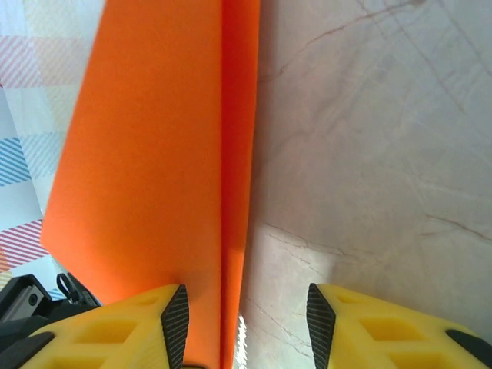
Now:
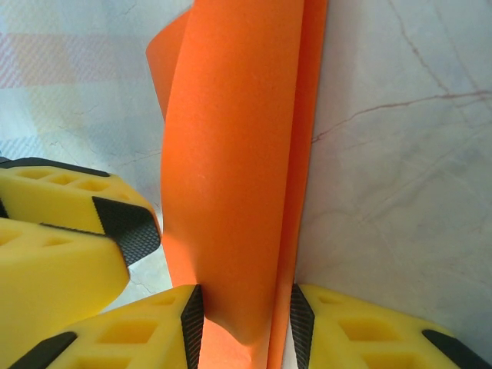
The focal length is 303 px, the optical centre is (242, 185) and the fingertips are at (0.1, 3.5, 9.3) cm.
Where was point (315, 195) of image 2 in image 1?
[281, 123]
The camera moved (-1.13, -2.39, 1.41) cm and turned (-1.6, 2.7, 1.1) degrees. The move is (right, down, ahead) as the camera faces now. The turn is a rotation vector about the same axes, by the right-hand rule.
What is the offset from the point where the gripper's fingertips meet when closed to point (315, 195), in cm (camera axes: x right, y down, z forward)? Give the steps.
In image 1: (281, 123)
Lens distortion: small
Corrected for the turn = (281, 123) rotated by (1.6, -2.7, -1.1) degrees = (265, 114)
Parallax in y = 114 − 195 = -81 px
Pixels from centre = 114 − 185 = -71 px
Depth = (focal length × move down − pixels from centre × move ahead) / parallax = (303 × (-2.39) − (-71) × 1.41) / (-81) = (-724.17 − (-100.11)) / (-81) = -624.06 / (-81) = 7.7 cm
Right of the camera = (x − centre x) × depth / focal length = (315 − 242) × 7.7 / 303 = 1.9 cm
Down from the camera = (y − centre y) × depth / focal length = (195 − 185) × 7.7 / 303 = 0.3 cm
From the fingertips = (right, down, depth) − fingertips = (1.9, 0.3, 7.7) − (0.1, 3.5, 9.3) = (1.8, -3.2, -1.6) cm
Is that point where the fingertips would close? no
